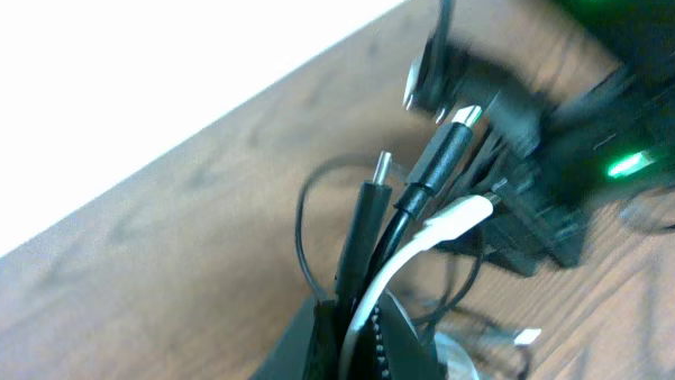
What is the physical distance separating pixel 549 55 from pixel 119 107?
594 millimetres

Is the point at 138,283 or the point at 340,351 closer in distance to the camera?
the point at 340,351

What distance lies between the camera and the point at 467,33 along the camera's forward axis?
1.901ft

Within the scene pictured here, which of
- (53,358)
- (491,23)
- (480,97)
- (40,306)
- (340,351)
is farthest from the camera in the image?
(491,23)

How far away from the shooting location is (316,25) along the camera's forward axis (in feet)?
1.95

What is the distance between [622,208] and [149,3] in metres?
0.57

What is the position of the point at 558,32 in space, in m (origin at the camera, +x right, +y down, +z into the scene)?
(0.337, -0.240, 0.539)

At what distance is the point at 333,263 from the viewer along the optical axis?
37.9 centimetres

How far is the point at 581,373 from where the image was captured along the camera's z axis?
0.924 ft

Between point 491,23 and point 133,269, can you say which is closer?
point 133,269

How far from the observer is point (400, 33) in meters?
0.61

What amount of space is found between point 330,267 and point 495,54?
0.40 meters

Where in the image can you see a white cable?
(437,227)

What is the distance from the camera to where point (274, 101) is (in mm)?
561

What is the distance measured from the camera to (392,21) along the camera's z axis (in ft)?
2.10

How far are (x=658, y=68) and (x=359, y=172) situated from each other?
1.113 feet

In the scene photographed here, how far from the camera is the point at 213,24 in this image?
49.3cm

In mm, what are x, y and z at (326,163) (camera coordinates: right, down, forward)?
(-14, -34, 465)
